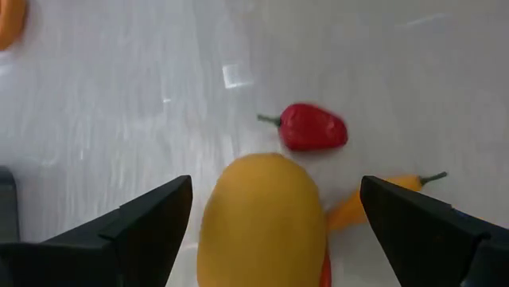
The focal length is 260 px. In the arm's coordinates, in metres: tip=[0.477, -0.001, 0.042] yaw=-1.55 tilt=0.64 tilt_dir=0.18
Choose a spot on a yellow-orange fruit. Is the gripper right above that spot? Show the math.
Yellow-orange fruit: at (263, 227)
Spot straight below the gripper: (280, 191)
Gap right in the image ≈ -0.006 m
Gap up in the image ≈ -0.014 m
Image right, in the arm's axes = (cos(yaw), sin(yaw)) = (cos(-1.55), sin(-1.55)) = (0.021, -1.000)
Image up, in the arm's axes = (-sin(yaw), cos(yaw)) = (1.000, 0.021)
Move = gap right × image right + gap up × image up = -0.006 × (0.021, -1.000) + (-0.014) × (1.000, 0.021) = (-0.014, 0.006) m
Target = tip + move = (0.477, -0.001) + (-0.014, 0.006) = (0.463, 0.005) m
Length of the move = √((-0.014)² + 0.006²) = 0.015 m
Lined up (within 0.02 m)? 0.015 < 0.02, so yes
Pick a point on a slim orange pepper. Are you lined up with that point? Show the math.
Slim orange pepper: at (348, 213)
Spot straight below the gripper: (280, 191)
Gap right in the image ≈ 0.034 m
Gap up in the image ≈ -0.009 m
Image right, in the arm's axes = (cos(yaw), sin(yaw)) = (cos(-1.55), sin(-1.55)) = (0.021, -1.000)
Image up, in the arm's axes = (-sin(yaw), cos(yaw)) = (1.000, 0.021)
Move = gap right × image right + gap up × image up = 0.034 × (0.021, -1.000) + (-0.009) × (1.000, 0.021) = (-0.008, -0.034) m
Target = tip + move = (0.477, -0.001) + (-0.008, -0.034) = (0.469, -0.035) m
Length of the move = √((-0.008)² + (-0.034)²) = 0.035 m
Lined up (within 0.02 m)? 0.035 ≥ 0.02, so no
